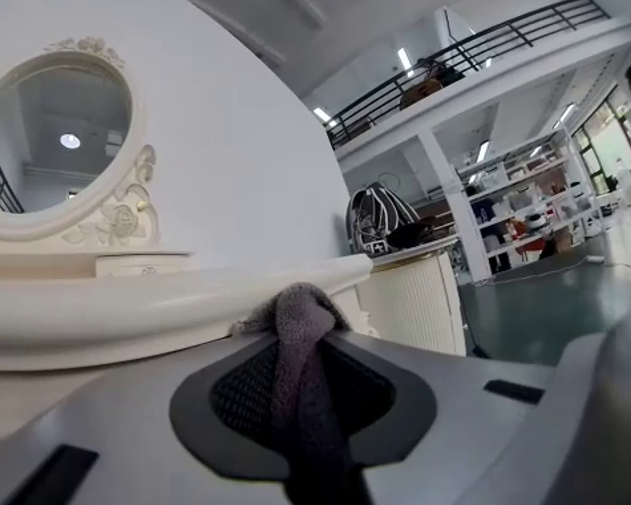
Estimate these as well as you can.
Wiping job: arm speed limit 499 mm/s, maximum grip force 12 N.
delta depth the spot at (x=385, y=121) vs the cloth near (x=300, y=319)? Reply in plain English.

282 cm farther.

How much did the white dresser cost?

I can't tell the dresser's price from a photo.

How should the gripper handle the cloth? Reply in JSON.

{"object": "cloth", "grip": "gentle but firm", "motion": "slow", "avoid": "snagging it on the furniture edge"}

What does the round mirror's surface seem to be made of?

Reflective glass

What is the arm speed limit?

The arm speed limit is 499 mm/s.

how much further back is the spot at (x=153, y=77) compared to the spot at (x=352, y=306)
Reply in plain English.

About 16 cm.

